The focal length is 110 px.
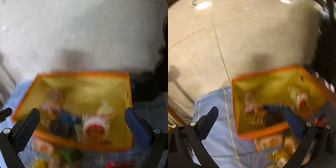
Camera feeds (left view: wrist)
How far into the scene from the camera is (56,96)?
15.77 inches

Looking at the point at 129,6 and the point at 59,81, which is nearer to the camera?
the point at 129,6

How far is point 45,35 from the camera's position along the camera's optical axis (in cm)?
33.3

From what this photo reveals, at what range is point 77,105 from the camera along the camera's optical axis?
0.372 m

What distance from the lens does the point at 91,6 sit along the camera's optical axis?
24.3 centimetres

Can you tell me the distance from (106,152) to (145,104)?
8.47 inches

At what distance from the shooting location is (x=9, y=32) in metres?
0.332

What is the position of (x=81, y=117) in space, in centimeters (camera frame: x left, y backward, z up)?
(0.7, -32.8, -10.8)

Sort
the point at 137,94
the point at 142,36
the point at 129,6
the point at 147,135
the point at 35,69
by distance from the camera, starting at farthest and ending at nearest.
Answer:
the point at 35,69 > the point at 137,94 > the point at 142,36 > the point at 129,6 > the point at 147,135

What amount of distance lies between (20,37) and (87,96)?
14.13 inches

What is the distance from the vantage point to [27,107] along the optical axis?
12.66 inches

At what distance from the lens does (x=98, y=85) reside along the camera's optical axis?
36.5 centimetres

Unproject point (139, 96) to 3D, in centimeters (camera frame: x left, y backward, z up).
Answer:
(-19.5, -33.7, -4.6)

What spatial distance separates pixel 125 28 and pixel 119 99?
234mm

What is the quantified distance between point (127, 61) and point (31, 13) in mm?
384

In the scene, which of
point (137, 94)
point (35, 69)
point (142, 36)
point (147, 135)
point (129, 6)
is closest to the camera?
point (147, 135)

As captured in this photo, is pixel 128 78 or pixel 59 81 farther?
pixel 59 81

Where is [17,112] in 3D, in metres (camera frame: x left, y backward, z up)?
(0.208, -0.277, -0.092)

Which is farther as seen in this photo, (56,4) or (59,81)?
(59,81)

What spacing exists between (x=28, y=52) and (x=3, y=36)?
16.1 centimetres

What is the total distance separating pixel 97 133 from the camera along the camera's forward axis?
25.0 cm

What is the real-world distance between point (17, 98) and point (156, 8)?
68.0cm

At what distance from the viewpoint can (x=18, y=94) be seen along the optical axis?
18.75 inches
